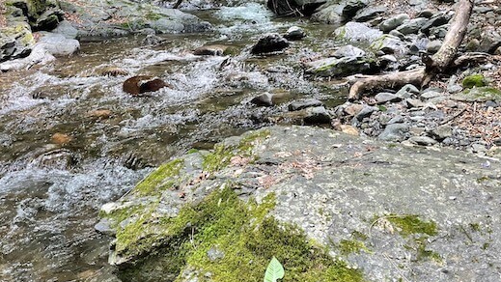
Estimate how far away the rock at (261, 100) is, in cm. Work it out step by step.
Opposite edges: (250, 100), (273, 100)
Physical size ~ 33.3 cm
Size in pixels = 273 - 250 = 23 px
Focal length ~ 430 px
Distance = focal length * physical size / size in pixels = 430 * 33.3 / 23 = 622.6 cm
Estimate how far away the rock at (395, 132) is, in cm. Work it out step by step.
Opposite edges: (379, 135), (407, 134)
Physical size ~ 27.8 cm
Size in pixels = sqrt((407 - 379)**2 + (135 - 134)**2) = 28 px
Distance = focal length * physical size / size in pixels = 430 * 27.8 / 28 = 426.9 cm
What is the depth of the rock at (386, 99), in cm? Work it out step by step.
Opposite edges: (374, 101), (401, 97)
Physical size ~ 32.7 cm
Size in pixels = sqrt((401 - 374)**2 + (101 - 97)**2) = 27 px
Distance = focal length * physical size / size in pixels = 430 * 32.7 / 27 = 520.8 cm
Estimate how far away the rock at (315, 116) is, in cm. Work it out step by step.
Opposite edges: (302, 119), (331, 117)
Physical size ~ 33.5 cm
Size in pixels = sqrt((331 - 302)**2 + (119 - 117)**2) = 29 px
Distance = focal length * physical size / size in pixels = 430 * 33.5 / 29 = 496.7 cm
